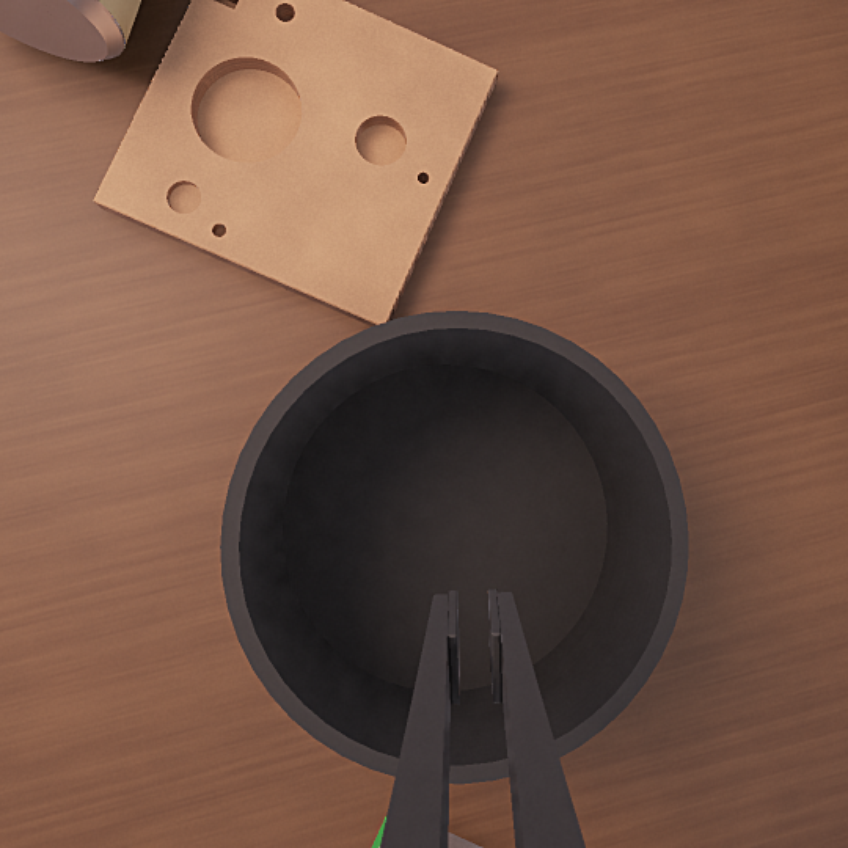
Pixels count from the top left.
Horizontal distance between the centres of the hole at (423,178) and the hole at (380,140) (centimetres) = 2.0
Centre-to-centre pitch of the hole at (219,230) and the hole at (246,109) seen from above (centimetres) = 4.5
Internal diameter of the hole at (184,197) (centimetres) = 1.2
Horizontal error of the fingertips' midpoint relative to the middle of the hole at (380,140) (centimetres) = 15.1
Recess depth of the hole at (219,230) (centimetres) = 0.4
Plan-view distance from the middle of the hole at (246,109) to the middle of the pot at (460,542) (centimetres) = 16.4
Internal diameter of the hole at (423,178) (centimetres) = 0.4
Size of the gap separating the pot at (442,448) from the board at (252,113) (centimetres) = 1.1
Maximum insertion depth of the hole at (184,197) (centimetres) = 0.3
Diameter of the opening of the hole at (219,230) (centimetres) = 0.5
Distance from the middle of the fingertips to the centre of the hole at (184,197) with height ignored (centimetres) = 15.6
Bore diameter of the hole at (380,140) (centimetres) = 1.8
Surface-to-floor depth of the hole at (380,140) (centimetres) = 0.7
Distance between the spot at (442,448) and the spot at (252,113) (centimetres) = 14.1
